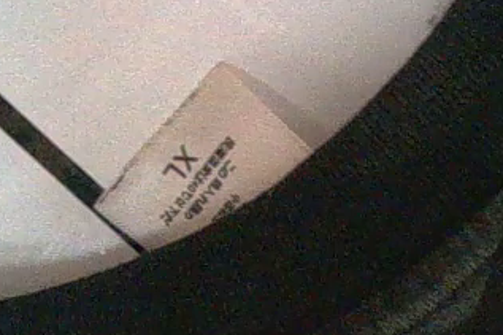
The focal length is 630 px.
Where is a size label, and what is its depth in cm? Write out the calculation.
Location: (202, 180)
Endpoints: (139, 246), (274, 96)
Apparent span = √((274 - 139)² + (246 - 96)²) = 202 px
Physical span ≈ 3.2 cm
Depth = focal length × physical span / apparent span = 630 × 3.2 / 202 = 10.0 cm
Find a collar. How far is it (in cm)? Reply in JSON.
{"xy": [472, 124], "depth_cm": 9.0}
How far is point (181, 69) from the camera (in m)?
0.09
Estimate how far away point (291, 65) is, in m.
0.09
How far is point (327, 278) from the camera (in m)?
0.09
